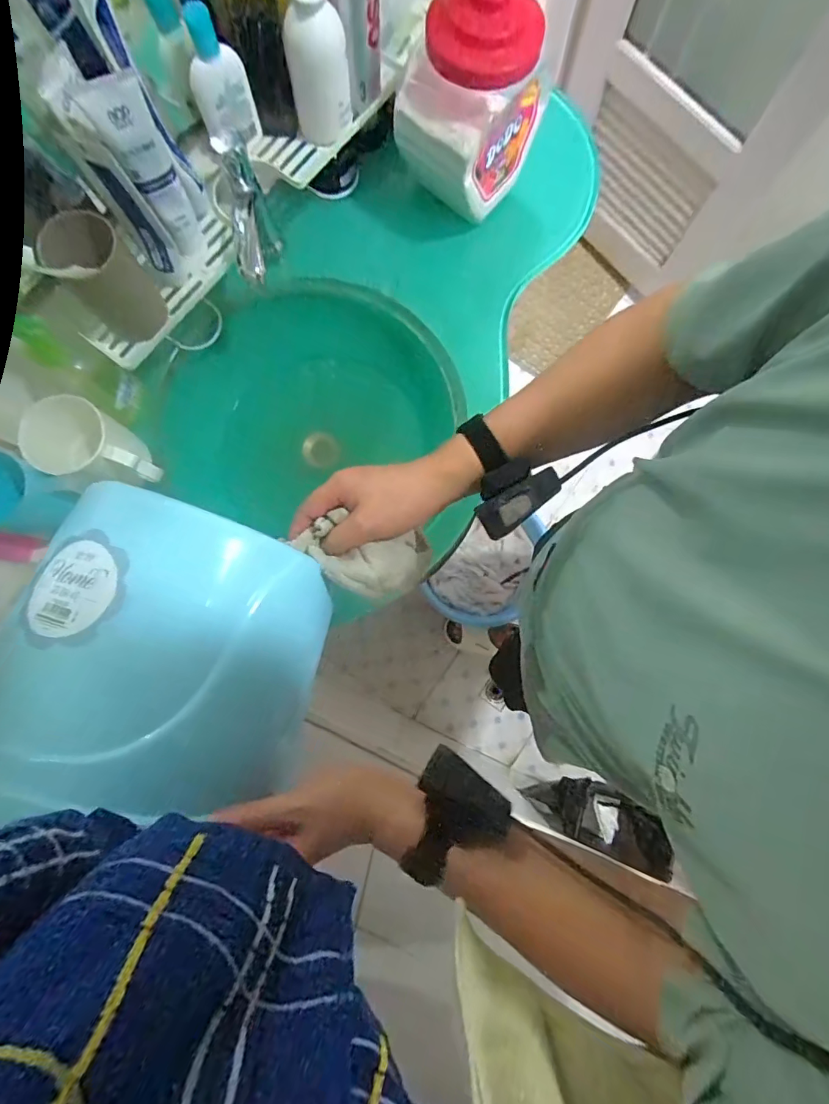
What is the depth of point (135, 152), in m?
0.433
